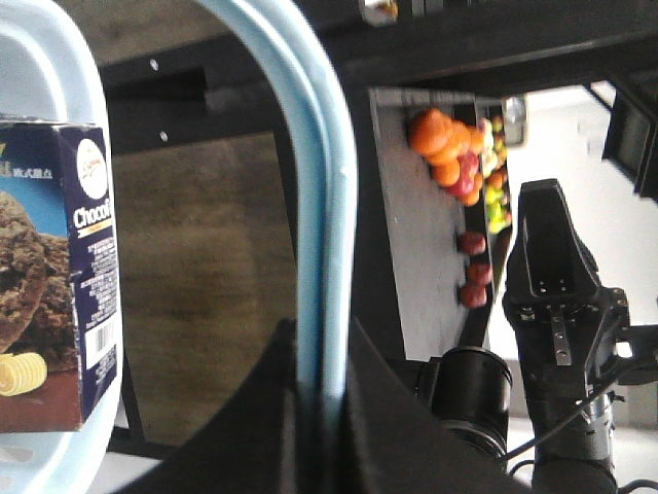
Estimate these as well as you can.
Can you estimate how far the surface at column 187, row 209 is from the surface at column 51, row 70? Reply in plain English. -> distance from the surface at column 51, row 70 to the surface at column 187, row 209 is roughly 0.735 metres
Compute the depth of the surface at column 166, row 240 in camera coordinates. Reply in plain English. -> The depth of the surface at column 166, row 240 is 0.969 metres.
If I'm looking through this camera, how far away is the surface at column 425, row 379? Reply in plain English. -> The picture puts the surface at column 425, row 379 at a depth of 0.416 metres.
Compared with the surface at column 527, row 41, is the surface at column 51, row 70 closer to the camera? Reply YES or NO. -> YES
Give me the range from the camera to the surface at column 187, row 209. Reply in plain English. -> The camera's distance to the surface at column 187, row 209 comes out to 0.929 metres.
